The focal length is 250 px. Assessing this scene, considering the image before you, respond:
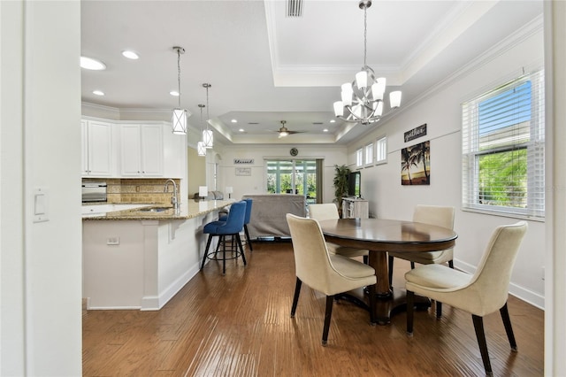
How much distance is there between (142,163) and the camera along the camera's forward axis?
15.1 ft

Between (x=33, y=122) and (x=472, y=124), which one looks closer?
(x=33, y=122)

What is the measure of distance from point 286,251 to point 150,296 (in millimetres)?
2427

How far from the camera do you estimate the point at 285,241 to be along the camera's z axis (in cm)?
517

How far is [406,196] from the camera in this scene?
15.1 feet

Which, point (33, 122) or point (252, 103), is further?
point (252, 103)

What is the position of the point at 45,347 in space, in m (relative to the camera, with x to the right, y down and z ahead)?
(-0.77, 0.51, 0.80)

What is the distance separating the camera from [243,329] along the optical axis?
2.00m

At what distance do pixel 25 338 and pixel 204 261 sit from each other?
2.85 m

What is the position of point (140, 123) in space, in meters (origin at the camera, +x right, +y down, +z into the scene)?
(-2.66, -1.21, 4.57)

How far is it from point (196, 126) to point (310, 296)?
4934 mm

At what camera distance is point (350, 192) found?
7.36 meters

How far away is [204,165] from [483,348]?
665cm

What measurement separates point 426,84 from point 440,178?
4.57 ft

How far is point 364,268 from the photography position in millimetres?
1973

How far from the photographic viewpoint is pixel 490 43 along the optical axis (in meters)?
2.59

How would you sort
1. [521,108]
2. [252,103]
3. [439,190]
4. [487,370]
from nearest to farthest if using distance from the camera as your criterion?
[487,370] → [521,108] → [439,190] → [252,103]

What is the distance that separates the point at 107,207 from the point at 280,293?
3.84 metres

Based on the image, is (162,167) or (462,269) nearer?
(462,269)

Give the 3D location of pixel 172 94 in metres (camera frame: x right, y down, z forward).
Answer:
(-1.76, -1.51, 3.93)

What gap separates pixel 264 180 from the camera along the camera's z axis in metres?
9.00

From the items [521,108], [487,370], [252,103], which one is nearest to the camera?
[487,370]

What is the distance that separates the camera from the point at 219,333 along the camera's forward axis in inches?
77.0
